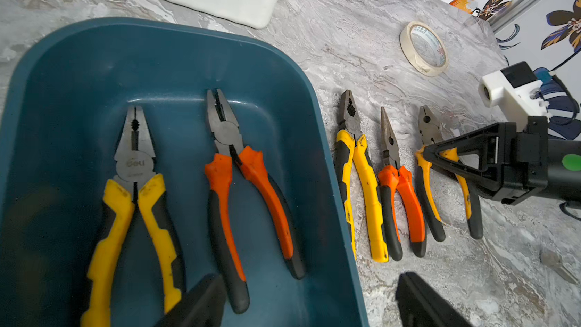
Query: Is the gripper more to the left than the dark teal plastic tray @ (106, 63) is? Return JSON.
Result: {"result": false}
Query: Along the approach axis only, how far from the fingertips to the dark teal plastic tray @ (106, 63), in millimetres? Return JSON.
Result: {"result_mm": 96}
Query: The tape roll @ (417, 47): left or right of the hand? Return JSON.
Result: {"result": "right"}
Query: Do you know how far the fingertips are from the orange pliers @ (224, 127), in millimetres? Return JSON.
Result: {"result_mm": 141}
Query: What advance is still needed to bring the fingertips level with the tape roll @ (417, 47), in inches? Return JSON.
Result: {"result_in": 14.8}
